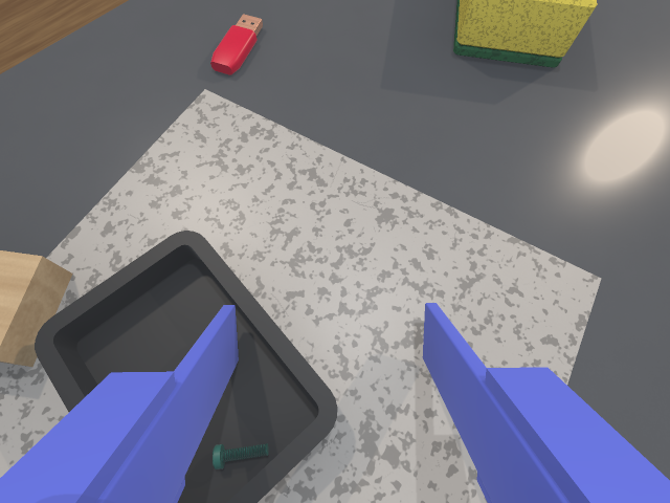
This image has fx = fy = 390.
How far apart are the plug seen at [236, 45] and point [439, 87] in real space, point to point in millimeters?
Approximately 113 millimetres.
Does the bolt seen at [237, 454] lie beyond 60 millimetres of the camera? Answer yes or no.
Yes.
Is the distance from the camera to point [296, 259] smaller than the distance from the camera to the plug seen at [236, 45]? Answer yes or no.
Yes.
